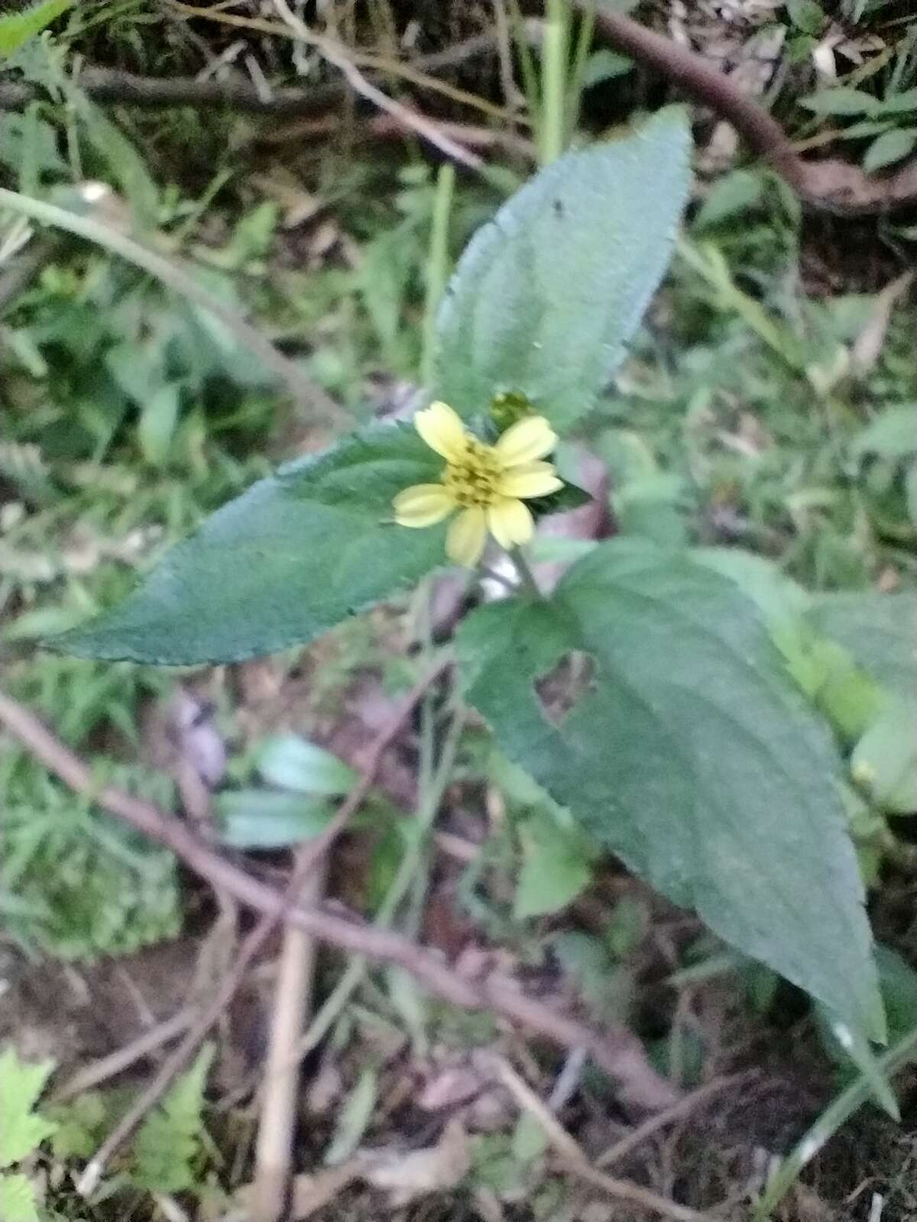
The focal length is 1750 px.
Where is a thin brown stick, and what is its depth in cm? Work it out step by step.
Location: (250, 941)
Endpoints: (81, 1194), (444, 663)
Size in the image = sqrt((444 - 81)^2 + (1194 - 663)^2) = 643 px
Real size: about 11.4 cm
Depth = focal length * real size / size in the image = 1750 * 11.4 / 643 = 31.0 cm
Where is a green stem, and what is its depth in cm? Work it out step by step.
Location: (435, 268)
Endpoints: (426, 385), (448, 163)
Size in the image = sqrt((448 - 426)^2 + (385 - 163)^2) = 223 px
Real size: about 4.3 cm
Depth = focal length * real size / size in the image = 1750 * 4.3 / 223 = 33.7 cm
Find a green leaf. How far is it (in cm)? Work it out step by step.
Location: (686, 759)
Endpoints: (554, 598), (880, 1038)
Size in the image = sqrt((880 - 554)^2 + (1038 - 598)^2) = 548 px
Real size: about 7.3 cm
Depth = focal length * real size / size in the image = 1750 * 7.3 / 548 = 23.3 cm
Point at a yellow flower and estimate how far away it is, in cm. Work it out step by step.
Location: (480, 483)
Endpoints: (403, 525), (555, 435)
Size in the image = sqrt((555 - 403)^2 + (525 - 435)^2) = 177 px
Real size: about 2.4 cm
Depth = focal length * real size / size in the image = 1750 * 2.4 / 177 = 23.7 cm
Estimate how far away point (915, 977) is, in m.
0.285
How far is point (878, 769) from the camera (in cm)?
28.6
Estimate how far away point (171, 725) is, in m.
0.334
